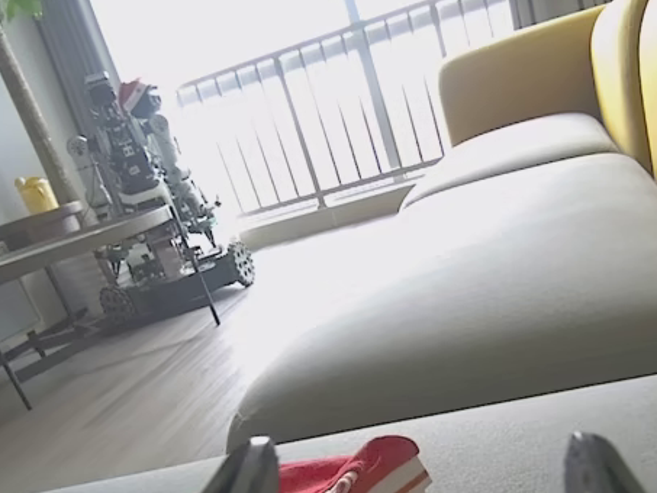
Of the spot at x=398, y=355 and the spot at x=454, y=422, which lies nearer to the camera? The spot at x=454, y=422.
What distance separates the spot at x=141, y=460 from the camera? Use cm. 170 cm.
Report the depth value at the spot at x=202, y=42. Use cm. 440 cm.
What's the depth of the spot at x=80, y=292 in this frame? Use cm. 344 cm.
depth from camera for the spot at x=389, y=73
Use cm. 416 cm.
